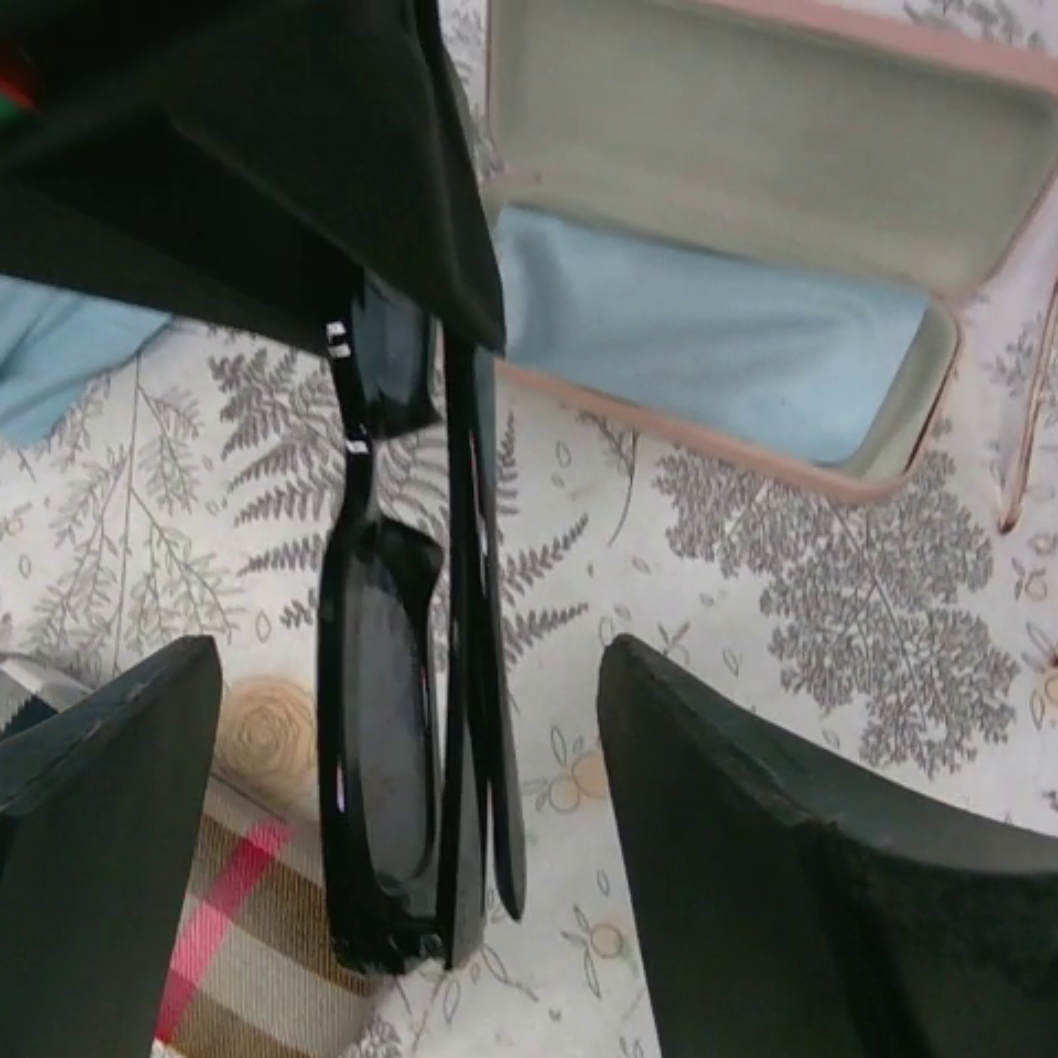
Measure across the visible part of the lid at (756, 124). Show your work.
Physical span ≈ 16.1 cm
Edges: (489, 68), (1048, 185)
Span in pixels = √((1048 - 489)² + (185 - 68)²) = 571 px
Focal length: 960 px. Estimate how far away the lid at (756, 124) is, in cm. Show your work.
Distance from the camera = focal length × physical span / span in pixels = 960 × 16.1 / 571 = 27.1 cm
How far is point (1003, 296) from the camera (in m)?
0.295
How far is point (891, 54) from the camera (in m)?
0.237
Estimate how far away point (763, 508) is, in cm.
28.5
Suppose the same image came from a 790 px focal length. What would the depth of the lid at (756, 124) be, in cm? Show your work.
Distance from the camera = focal length × physical span / span in pixels = 790 × 16.1 / 571 = 22.3 cm
